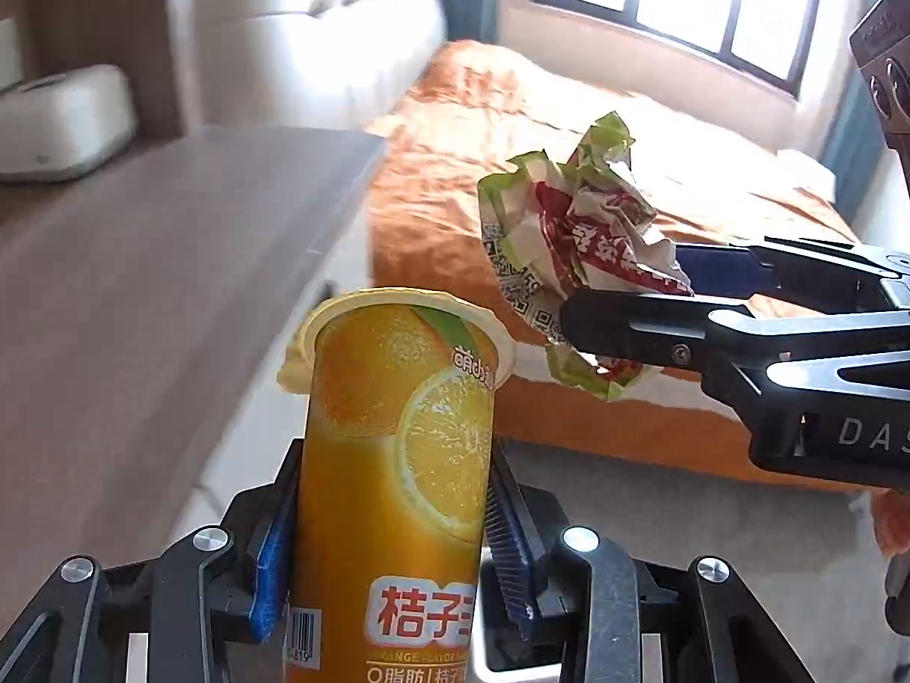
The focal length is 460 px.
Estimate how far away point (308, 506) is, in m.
0.09
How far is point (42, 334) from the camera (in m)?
0.21
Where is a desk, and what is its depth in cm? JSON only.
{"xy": [90, 307], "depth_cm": 22.3}
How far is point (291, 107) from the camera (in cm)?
63.9
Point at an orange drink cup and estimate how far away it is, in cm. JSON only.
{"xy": [393, 502], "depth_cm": 8.0}
